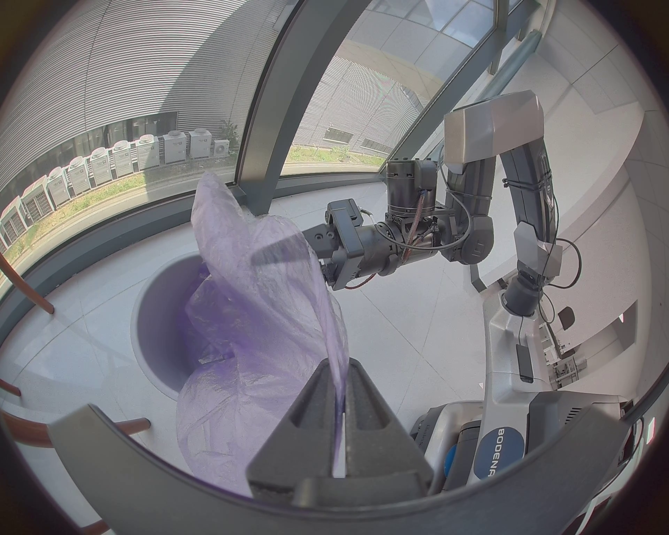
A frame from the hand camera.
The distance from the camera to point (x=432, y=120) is 118.5 centimetres.
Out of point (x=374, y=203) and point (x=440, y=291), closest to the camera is point (x=440, y=291).
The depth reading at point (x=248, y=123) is 44.6 centimetres.
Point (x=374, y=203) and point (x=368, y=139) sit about 45.5 centimetres from each other.
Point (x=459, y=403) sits 34.5 centimetres from the camera.
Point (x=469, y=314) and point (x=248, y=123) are 160.8 centimetres apart.
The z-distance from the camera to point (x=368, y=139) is 107.1 centimetres.
